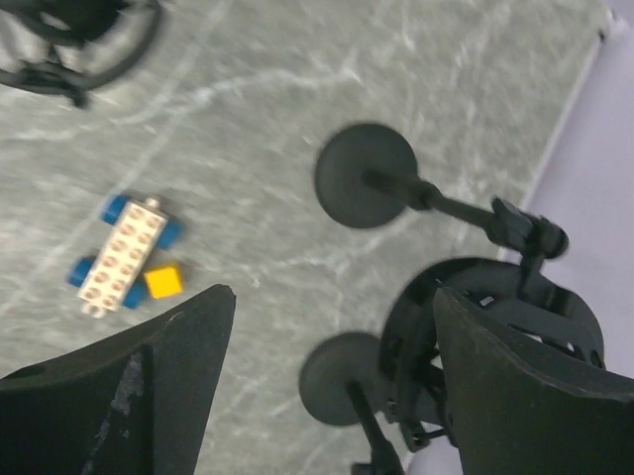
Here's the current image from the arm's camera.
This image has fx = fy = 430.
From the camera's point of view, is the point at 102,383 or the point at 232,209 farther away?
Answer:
the point at 232,209
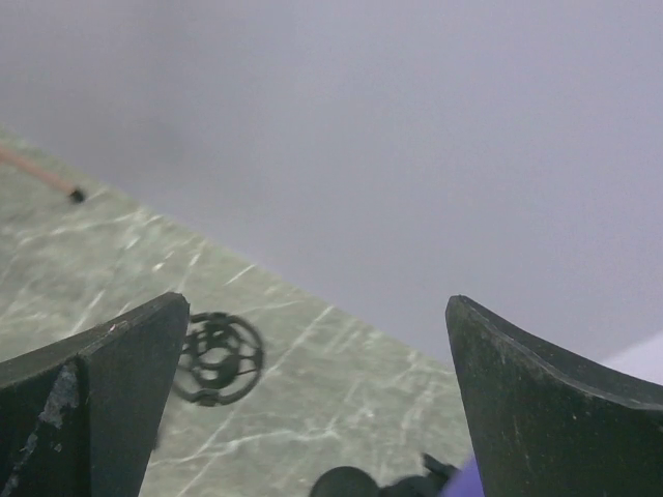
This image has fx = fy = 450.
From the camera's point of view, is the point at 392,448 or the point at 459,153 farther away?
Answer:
the point at 392,448
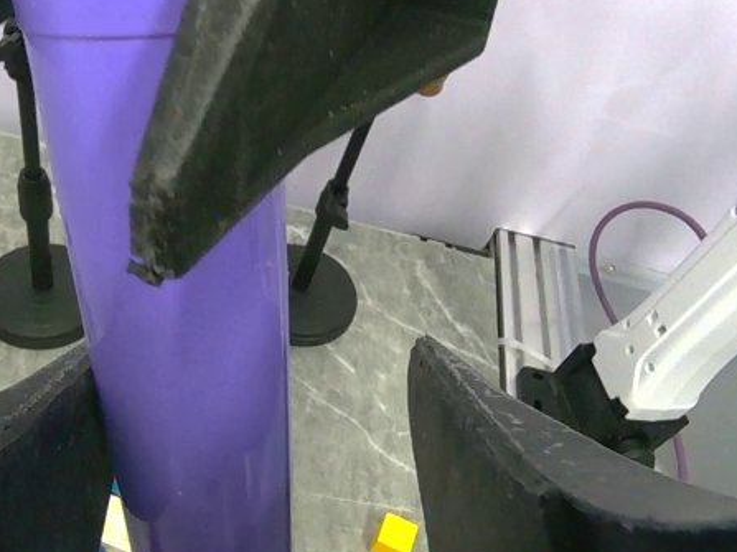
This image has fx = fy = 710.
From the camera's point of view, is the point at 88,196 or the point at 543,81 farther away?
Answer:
the point at 543,81
